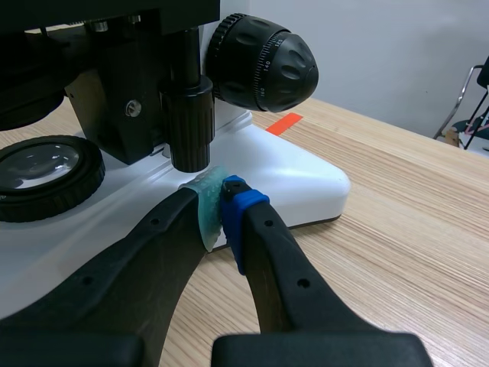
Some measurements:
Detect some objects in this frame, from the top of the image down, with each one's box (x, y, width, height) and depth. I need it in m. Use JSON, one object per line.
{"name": "white microscope", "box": [0, 0, 350, 319], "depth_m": 0.139}
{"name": "orange tape strip", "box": [266, 112, 37, 23], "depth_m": 0.397}

